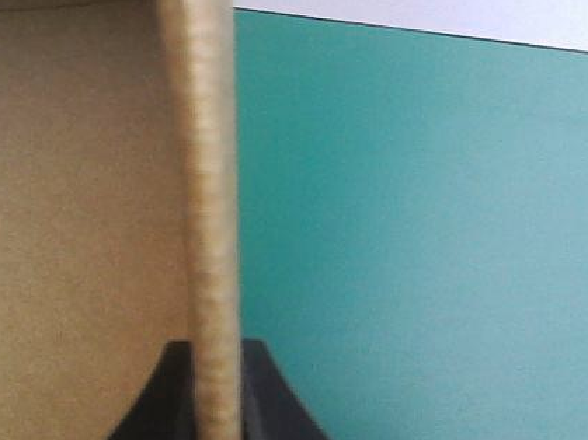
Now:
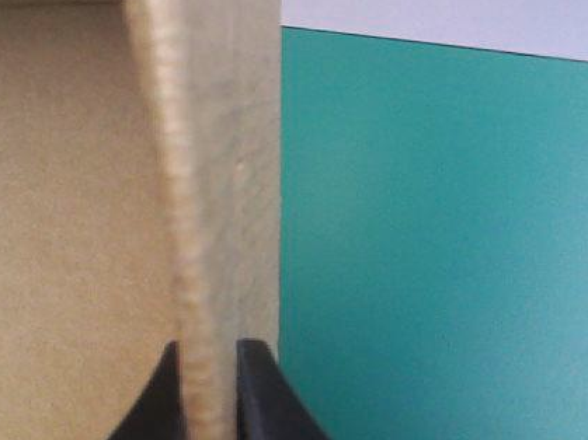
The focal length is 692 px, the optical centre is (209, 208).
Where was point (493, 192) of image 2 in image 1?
[286, 157]
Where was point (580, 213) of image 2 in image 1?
[364, 173]
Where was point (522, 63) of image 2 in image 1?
[312, 29]
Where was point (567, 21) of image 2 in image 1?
out of view
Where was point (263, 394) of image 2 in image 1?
on the gripper
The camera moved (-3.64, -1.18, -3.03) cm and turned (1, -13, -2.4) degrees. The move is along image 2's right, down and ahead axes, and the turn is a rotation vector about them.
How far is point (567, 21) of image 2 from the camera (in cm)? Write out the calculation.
Same point in image 1: out of view, so can't triangulate
Depth by eye ~ 53.3 cm
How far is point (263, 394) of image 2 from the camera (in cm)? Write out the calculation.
Same point in image 1: it moves with the camera, so can't triangulate
Depth by eye ~ 9.7 cm
